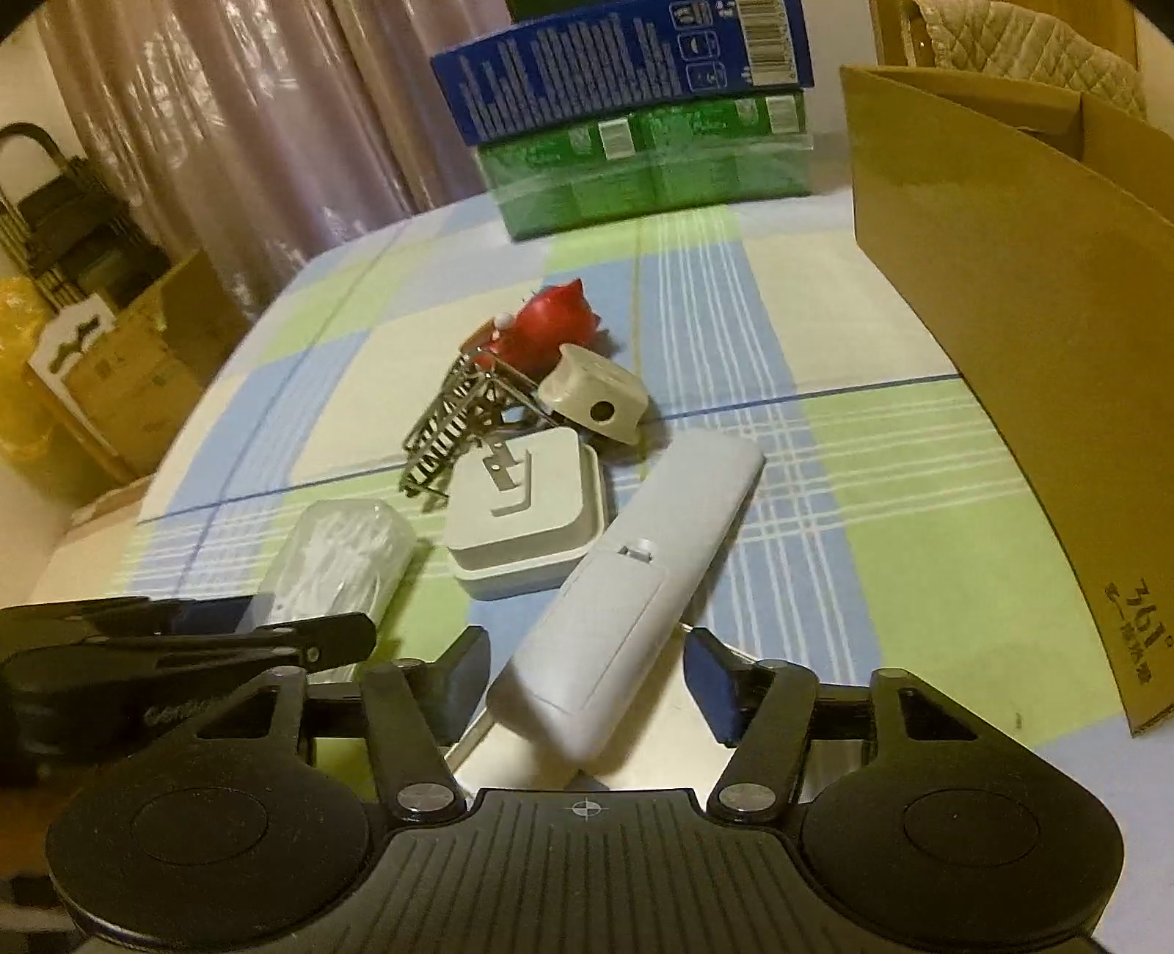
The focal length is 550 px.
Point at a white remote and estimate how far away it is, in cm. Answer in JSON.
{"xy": [577, 671], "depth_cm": 15.3}
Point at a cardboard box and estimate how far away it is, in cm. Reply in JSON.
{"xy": [601, 57], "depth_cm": 30.2}
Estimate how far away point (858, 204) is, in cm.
28.4
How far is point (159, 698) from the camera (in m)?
0.09
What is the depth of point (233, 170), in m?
1.14
